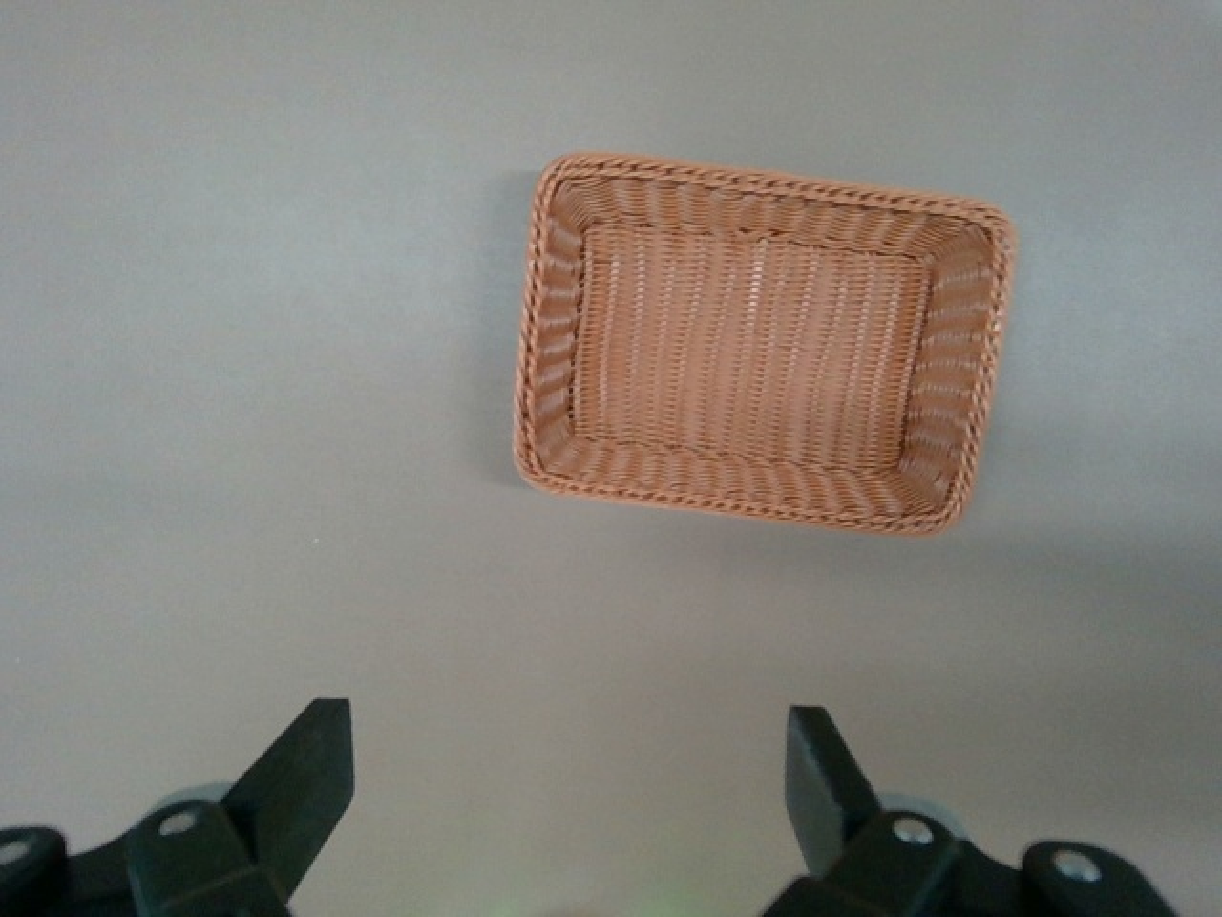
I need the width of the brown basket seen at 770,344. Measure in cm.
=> 24.4 cm
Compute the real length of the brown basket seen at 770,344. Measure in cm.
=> 34.5 cm
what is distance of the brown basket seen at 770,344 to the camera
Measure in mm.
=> 598 mm
